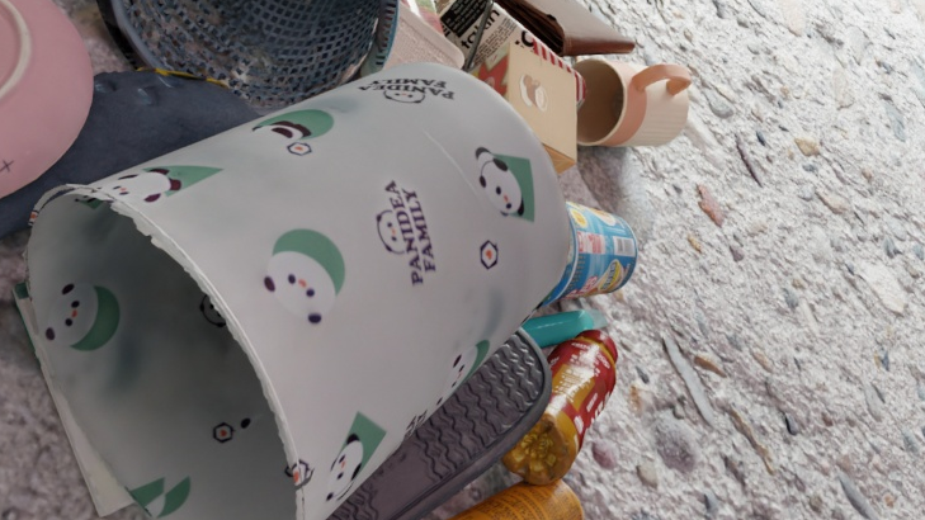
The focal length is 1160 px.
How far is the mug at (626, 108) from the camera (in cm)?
111.2
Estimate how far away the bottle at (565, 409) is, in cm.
89.5
